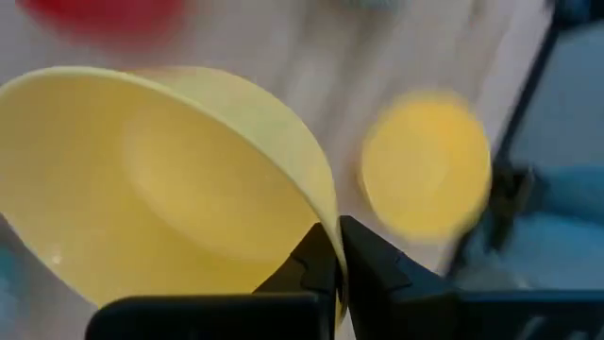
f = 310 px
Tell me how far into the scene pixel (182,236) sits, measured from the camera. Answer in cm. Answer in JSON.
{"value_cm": 13.9}

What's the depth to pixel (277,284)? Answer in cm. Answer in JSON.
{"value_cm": 6.2}

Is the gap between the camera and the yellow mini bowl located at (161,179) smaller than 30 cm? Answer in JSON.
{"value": true}

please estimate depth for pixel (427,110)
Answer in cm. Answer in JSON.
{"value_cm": 26.6}

